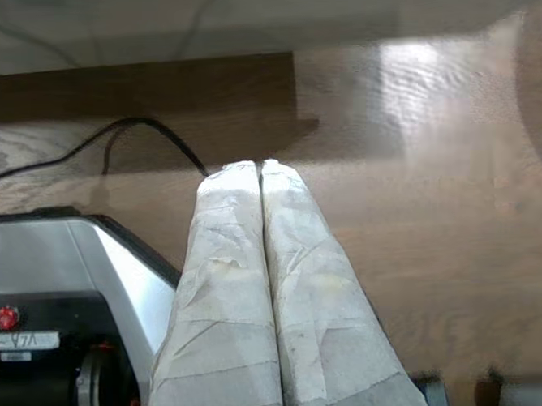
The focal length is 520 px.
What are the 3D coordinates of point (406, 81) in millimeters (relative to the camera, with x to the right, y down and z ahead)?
(206, -188, 835)

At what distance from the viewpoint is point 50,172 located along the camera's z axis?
83.9 centimetres

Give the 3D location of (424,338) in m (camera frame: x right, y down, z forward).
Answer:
(0.241, 0.216, 0.857)

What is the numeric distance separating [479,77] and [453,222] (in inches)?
8.88

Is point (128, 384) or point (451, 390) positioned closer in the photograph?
point (128, 384)

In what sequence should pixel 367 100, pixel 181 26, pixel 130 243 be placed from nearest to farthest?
pixel 181 26
pixel 130 243
pixel 367 100

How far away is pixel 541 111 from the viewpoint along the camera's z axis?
84.2 cm

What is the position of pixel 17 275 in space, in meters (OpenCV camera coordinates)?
(-0.310, 0.088, 0.606)

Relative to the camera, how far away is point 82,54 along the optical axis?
0.434 meters

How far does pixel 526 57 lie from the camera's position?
2.743 feet

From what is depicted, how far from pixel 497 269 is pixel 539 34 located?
364mm

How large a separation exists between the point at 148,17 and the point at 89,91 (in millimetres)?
530

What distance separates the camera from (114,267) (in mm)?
606

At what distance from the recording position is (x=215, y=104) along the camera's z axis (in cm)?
83.4

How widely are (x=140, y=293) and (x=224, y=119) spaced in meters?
0.340

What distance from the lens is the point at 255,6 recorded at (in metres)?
0.349

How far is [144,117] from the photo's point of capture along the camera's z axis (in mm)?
835

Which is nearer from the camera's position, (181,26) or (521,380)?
(181,26)

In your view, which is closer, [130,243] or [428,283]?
[130,243]

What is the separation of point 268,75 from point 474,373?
1.889 feet

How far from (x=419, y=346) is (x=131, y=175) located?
53.8cm

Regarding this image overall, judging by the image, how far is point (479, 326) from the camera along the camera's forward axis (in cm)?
85.9

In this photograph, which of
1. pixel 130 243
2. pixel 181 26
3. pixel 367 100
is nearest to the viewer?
pixel 181 26
